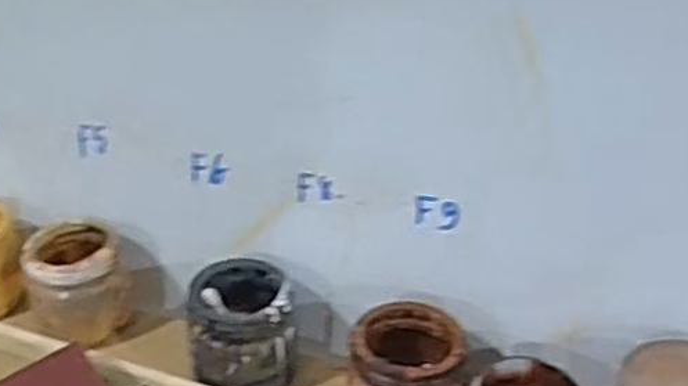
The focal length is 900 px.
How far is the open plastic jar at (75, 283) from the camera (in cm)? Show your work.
Endpoints: (83, 220), (83, 346)
Actual size ≈ 7.3 cm
Size in the image = 346 - 220 = 126 px
Distance from the camera = focal length · actual size / size in the image = 900 · 7.3 / 126 = 52.1 cm
